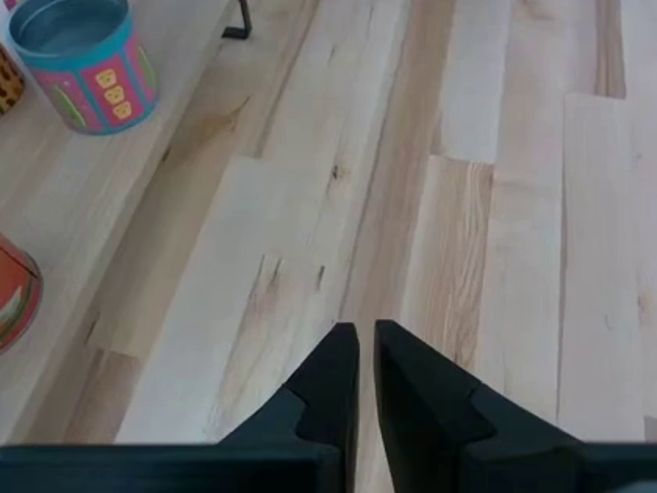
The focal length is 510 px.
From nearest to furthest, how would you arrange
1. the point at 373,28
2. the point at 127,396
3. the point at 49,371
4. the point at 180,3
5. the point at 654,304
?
1. the point at 49,371
2. the point at 127,396
3. the point at 654,304
4. the point at 180,3
5. the point at 373,28

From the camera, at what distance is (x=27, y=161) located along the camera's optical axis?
0.29m

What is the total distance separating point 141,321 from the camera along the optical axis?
28.9cm

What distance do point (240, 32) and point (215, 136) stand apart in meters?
0.10

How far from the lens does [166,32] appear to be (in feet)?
1.12

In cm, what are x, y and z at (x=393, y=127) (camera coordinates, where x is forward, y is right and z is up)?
(35.7, 4.5, 8.3)

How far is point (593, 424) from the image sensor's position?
0.847 feet

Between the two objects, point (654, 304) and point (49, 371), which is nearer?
point (49, 371)

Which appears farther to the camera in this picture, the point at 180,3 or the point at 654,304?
the point at 180,3

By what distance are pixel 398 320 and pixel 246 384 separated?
91 millimetres

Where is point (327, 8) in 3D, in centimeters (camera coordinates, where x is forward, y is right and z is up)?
(42.2, -0.1, 19.7)

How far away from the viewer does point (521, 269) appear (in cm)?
30.2

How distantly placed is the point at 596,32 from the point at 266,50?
0.852 feet

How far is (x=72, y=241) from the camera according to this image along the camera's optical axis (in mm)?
264

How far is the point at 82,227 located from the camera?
26.8 cm

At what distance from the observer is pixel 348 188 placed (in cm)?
33.2

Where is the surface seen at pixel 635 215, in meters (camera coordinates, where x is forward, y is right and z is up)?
(0.319, 0.192, 0.019)

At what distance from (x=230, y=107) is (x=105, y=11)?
0.11 m

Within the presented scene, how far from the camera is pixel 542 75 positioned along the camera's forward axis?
379 millimetres

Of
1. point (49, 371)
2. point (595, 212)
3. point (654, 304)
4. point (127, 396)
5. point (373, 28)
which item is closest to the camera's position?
point (49, 371)

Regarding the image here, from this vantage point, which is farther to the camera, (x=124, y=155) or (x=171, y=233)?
(x=171, y=233)

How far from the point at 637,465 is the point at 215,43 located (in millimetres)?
363

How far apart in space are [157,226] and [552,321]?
0.801ft
